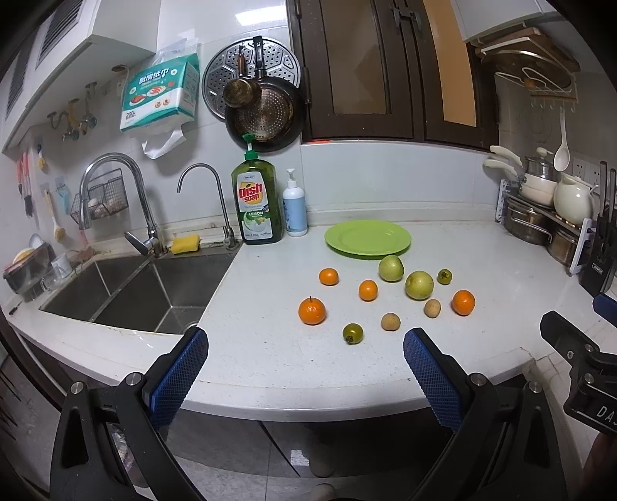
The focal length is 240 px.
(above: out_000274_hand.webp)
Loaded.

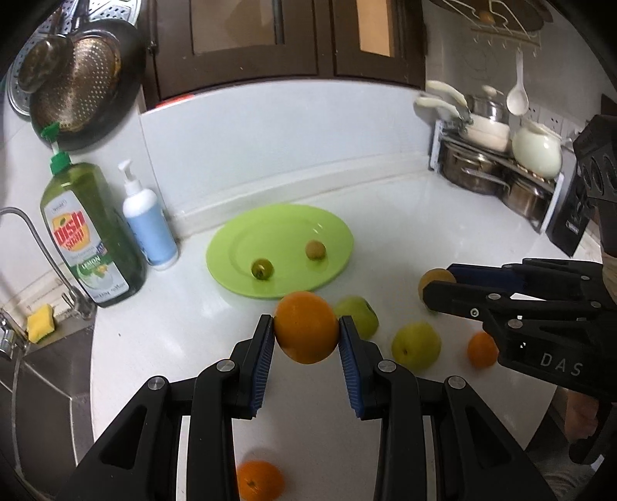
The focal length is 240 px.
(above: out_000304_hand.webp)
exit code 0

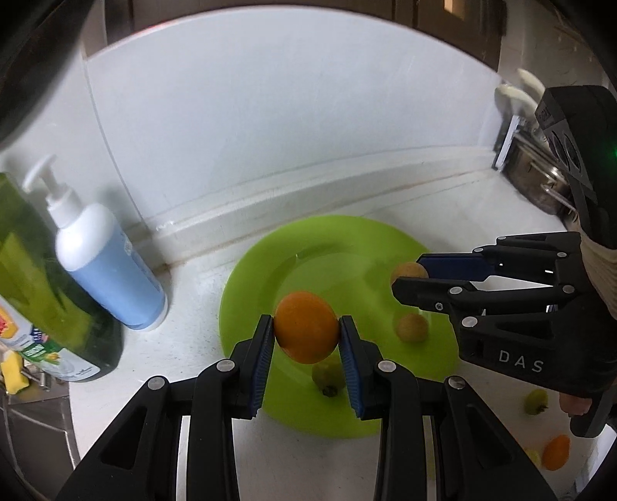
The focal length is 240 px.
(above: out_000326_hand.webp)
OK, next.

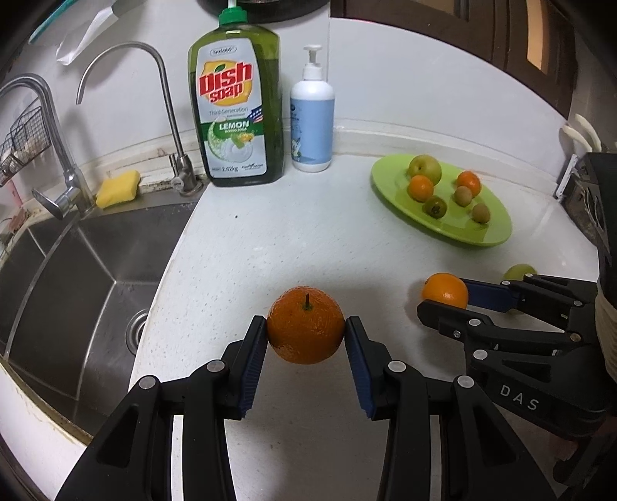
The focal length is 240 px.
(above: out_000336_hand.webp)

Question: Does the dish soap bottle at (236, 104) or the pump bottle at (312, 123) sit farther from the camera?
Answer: the pump bottle

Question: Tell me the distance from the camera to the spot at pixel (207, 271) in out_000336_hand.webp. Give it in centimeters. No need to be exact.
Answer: 21 centimeters

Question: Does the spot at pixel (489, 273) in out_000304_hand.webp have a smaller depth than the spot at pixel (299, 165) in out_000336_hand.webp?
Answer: yep

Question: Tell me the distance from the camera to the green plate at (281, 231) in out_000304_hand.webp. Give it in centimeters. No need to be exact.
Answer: 40 centimeters

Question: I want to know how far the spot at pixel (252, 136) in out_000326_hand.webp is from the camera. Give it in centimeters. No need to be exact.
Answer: 21 centimeters

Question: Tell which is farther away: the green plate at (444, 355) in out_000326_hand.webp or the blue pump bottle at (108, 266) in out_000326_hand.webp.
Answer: the green plate

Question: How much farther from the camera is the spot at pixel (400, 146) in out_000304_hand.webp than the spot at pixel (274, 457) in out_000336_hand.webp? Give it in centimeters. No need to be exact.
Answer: 45 centimeters

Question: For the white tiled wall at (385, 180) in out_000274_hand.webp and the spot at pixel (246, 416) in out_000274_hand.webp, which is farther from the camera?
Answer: the white tiled wall at (385, 180) in out_000274_hand.webp

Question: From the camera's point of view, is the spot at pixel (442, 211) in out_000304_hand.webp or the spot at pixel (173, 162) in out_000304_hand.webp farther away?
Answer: the spot at pixel (442, 211) in out_000304_hand.webp

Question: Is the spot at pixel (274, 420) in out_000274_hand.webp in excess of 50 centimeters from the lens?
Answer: nope

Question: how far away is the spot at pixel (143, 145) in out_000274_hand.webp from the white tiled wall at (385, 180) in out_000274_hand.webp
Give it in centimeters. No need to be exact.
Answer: 77 centimeters

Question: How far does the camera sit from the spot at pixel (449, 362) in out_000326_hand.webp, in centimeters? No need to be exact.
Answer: 16 centimeters

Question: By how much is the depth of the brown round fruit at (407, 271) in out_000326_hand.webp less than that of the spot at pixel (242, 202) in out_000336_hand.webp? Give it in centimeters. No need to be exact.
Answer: 13 centimeters

